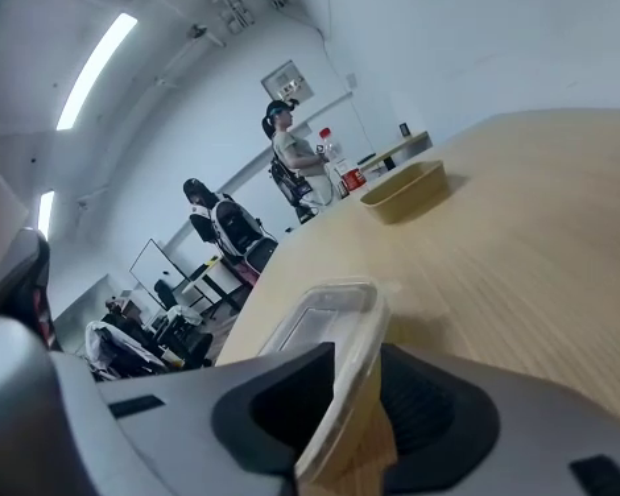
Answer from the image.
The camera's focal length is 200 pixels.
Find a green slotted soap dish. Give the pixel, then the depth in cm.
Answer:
Not in this picture
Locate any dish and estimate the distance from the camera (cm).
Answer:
[406, 190], 30.5 cm
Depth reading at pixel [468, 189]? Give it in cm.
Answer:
Approx. 25.4 cm
